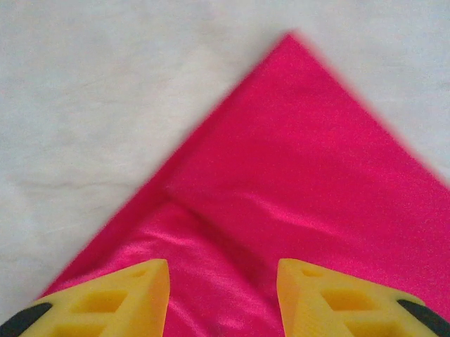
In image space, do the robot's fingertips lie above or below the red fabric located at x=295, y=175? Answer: below
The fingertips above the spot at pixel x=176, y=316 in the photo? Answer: yes
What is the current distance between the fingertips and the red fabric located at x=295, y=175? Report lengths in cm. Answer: 9.4 cm
